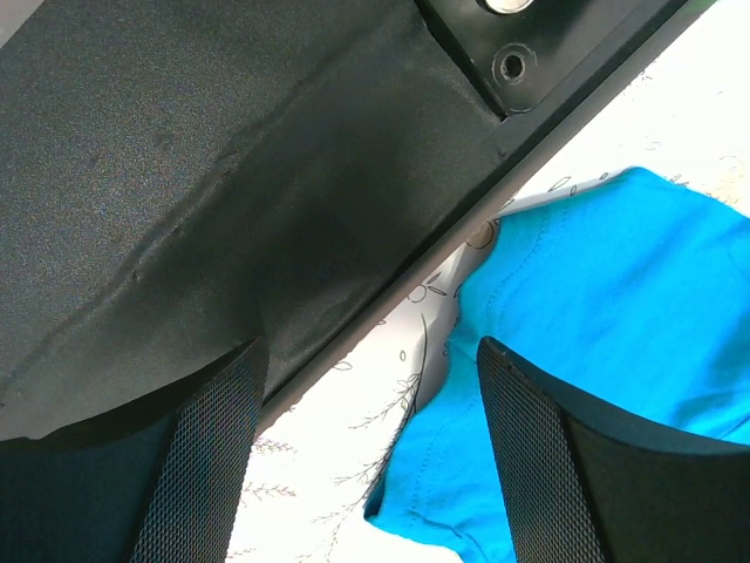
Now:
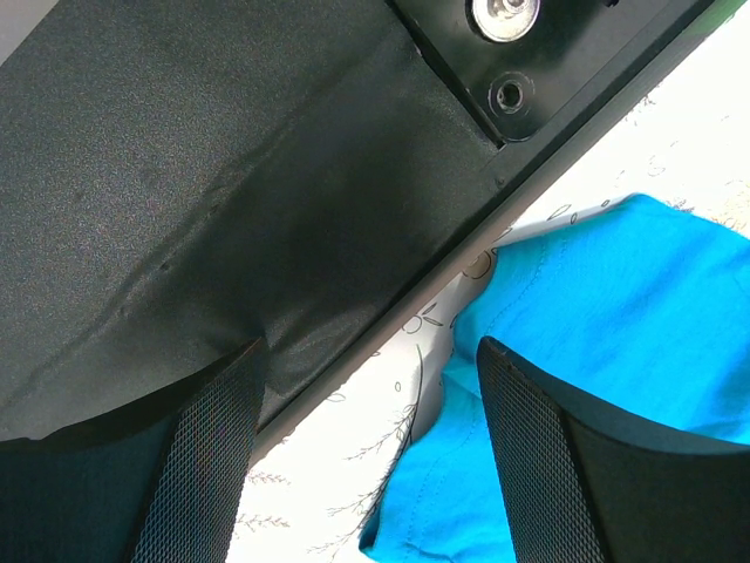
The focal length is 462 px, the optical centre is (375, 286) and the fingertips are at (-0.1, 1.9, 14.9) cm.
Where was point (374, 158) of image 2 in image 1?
[380, 129]
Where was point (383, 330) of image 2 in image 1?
[388, 300]
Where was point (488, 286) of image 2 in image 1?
[490, 256]
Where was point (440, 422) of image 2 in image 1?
[444, 391]
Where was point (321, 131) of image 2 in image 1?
[330, 101]
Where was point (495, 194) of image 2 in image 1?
[497, 166]
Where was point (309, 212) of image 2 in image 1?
[317, 181]
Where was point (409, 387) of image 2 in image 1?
[414, 357]
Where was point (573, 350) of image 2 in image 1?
[573, 321]
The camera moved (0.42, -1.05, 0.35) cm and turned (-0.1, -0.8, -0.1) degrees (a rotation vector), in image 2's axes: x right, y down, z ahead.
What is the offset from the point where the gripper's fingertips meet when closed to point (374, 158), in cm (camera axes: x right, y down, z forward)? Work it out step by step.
Match in image 1: (380, 129)
Lens distortion: small
With the camera's turn undone = (380, 129) rotated by (0.1, 0.8, 0.1) degrees = (387, 128)
Parallax in y = 128 - 158 = -30 px
Pixels from centre = 128 - 286 = -158 px
Depth = (focal length * move down - pixels from centre * move ahead) / parallax = (462 * (-1.05) - (-158) * 0.35) / (-30) = (-485.1 - (-55.3)) / (-30) = -429.8 / (-30) = 14.3 cm
Right of the camera = (x - centre x) * depth / focal length = (374 - 375) * 14.3 / 462 = 0.0 cm
Down from the camera = (y - centre y) * depth / focal length = (158 - 286) * 14.3 / 462 = -4.0 cm
From the fingertips = (right, down, depth) - fingertips = (0.0, -4.0, 14.3) - (-0.1, 1.9, 14.9) = (0.1, -5.9, -0.6) cm
Would the fingertips close on that exact spot? no
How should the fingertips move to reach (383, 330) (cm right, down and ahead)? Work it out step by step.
Match in image 1: (388, 300)
Lens distortion: small
With the camera's turn undone = (388, 300) rotated by (0.1, 0.8, 0.1) degrees = (394, 299)
Parallax in y = 299 - 330 = -31 px
Pixels from centre = 299 - 286 = 13 px
Depth = (focal length * move down - pixels from centre * move ahead) / parallax = (462 * (-1.05) - 13 * 0.35) / (-31) = (-485.1 - 4.55) / (-31) = -489.65 / (-31) = 15.8 cm
Right of the camera = (x - centre x) * depth / focal length = (383 - 375) * 15.8 / 462 = 0.3 cm
Down from the camera = (y - centre y) * depth / focal length = (330 - 286) * 15.8 / 462 = 1.5 cm
From the fingertips = (right, down, depth) - fingertips = (0.3, 1.5, 15.8) - (-0.1, 1.9, 14.9) = (0.4, -0.4, 0.9) cm
Would the fingertips close on that exact spot? maybe
